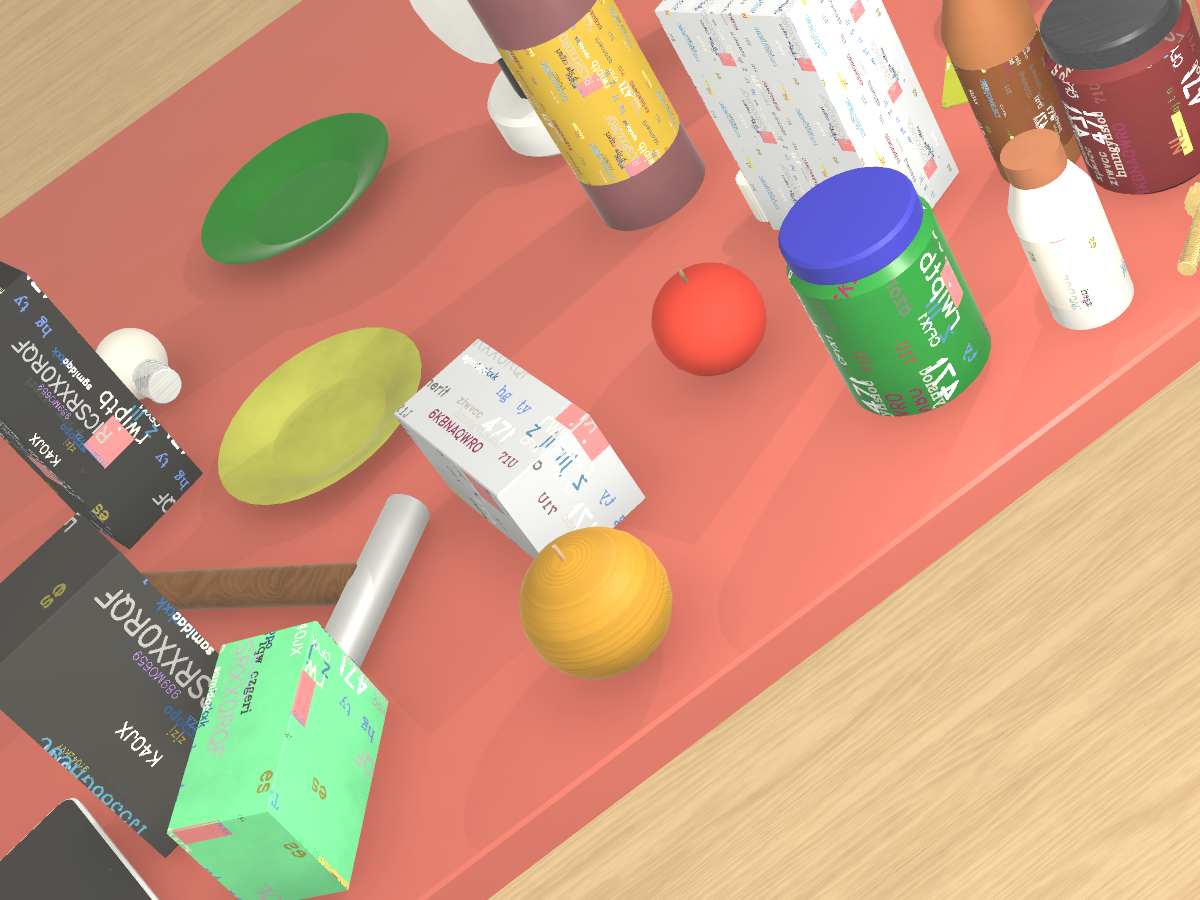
* **nearest pick (the hammer at pixel (x=315, y=583), the bottle at pixel (x=1064, y=232)):** bottle
* **the box at pixel (x=103, y=674) depth from viewpoint (cm):** 100.8
* **sensor-to-spot at pixel (x=1089, y=262) distance (cm):** 98.6
* **more distant of the spot at pixel (x=247, y=230) / the spot at pixel (x=885, y=379):** spot at pixel (x=247, y=230)
* **the spot at pixel (x=984, y=343) camera range (cm):** 102.3
* **the spot at pixel (x=559, y=465) depth from viewpoint (cm):** 104.4
* **the spot at pixel (x=182, y=665) distance from lens (cm):** 103.3
